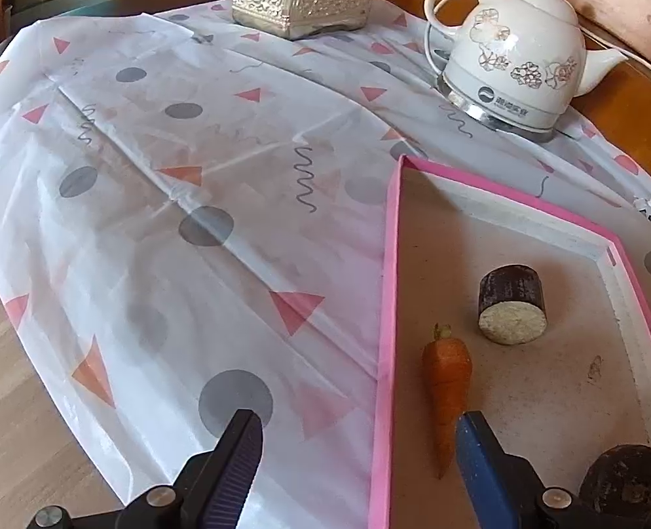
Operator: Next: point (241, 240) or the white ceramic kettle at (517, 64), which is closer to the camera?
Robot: Point (241, 240) is closer to the camera.
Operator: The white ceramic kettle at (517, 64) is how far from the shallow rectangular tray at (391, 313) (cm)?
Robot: Close to 32.9 cm.
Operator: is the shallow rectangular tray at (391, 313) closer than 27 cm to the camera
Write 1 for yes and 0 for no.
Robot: 1
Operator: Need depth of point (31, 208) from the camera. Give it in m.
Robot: Somewhere near 0.211 m.
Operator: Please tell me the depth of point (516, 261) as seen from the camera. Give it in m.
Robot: Its depth is about 0.245 m.
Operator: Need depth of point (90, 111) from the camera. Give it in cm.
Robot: It's 27.7 cm away.
